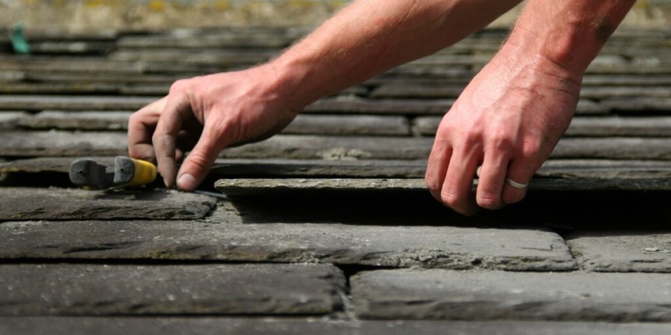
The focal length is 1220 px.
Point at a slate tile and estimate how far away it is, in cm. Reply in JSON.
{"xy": [290, 129], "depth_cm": 97.1}
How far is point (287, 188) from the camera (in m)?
0.714
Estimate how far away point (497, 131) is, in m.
0.706
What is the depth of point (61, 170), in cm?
79.9
